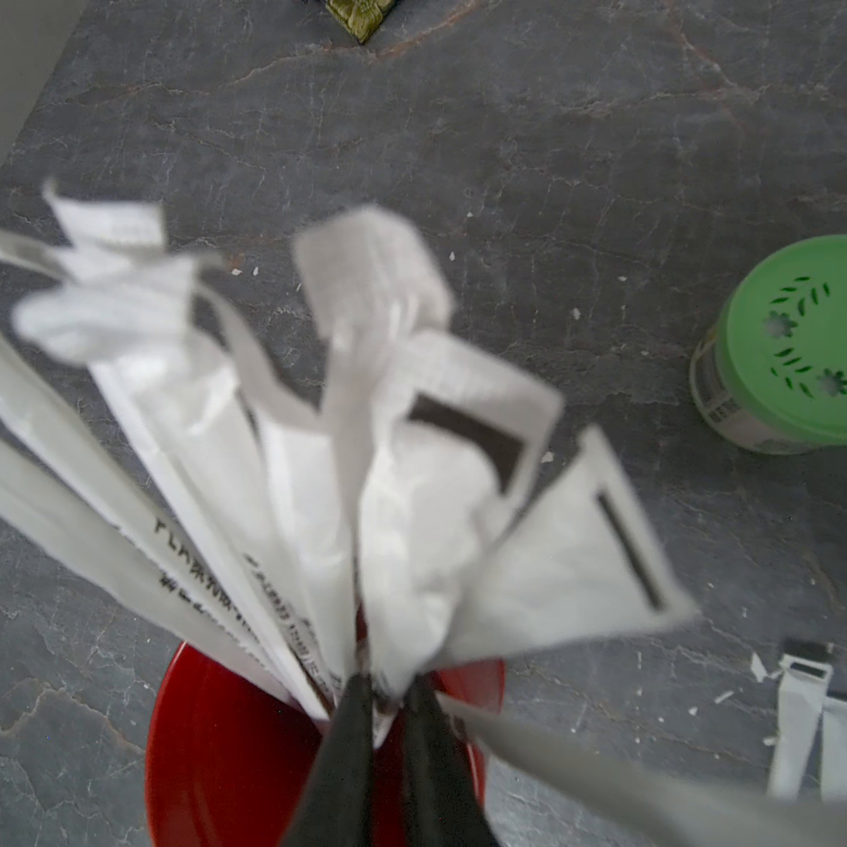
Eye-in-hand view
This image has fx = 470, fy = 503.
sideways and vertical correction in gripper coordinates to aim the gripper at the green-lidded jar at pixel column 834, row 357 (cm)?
right 14.9 centimetres / up 3.5 centimetres
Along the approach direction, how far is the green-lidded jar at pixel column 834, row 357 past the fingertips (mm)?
92 millimetres
